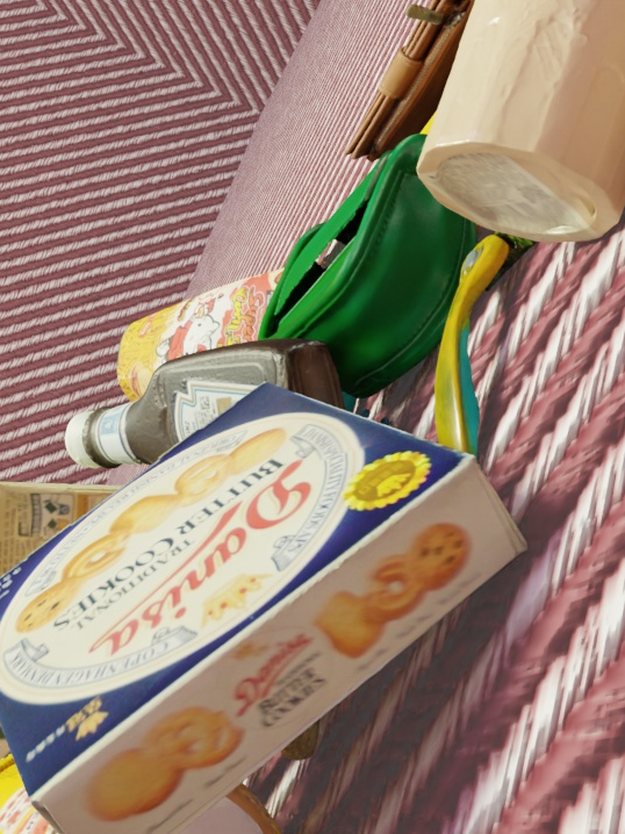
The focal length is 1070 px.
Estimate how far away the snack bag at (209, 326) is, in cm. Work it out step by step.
Edge pixels: (115, 369), (274, 290)
Real size across the view ≈ 14.1 cm
Size in pixels = √((274 - 115)² + (369 - 290)²) = 178 px
Depth = focal length × real size / size in pixels = 1070 × 14.1 / 178 = 84.8 cm
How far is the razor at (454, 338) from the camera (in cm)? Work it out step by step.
Edge pixels: (501, 235), (446, 447)
Real size across the view ≈ 9.5 cm
Size in pixels = √((501 - 446)² + (447 - 235)²) = 219 px
Depth = focal length × real size / size in pixels = 1070 × 9.5 / 219 = 46.4 cm
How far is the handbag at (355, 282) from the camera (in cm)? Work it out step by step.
Edge pixels: (261, 339), (422, 183)
Real size across the view ≈ 12.2 cm
Size in pixels = √((422 - 261)² + (339 - 183)²) = 224 px
Depth = focal length × real size / size in pixels = 1070 × 12.2 / 224 = 58.3 cm
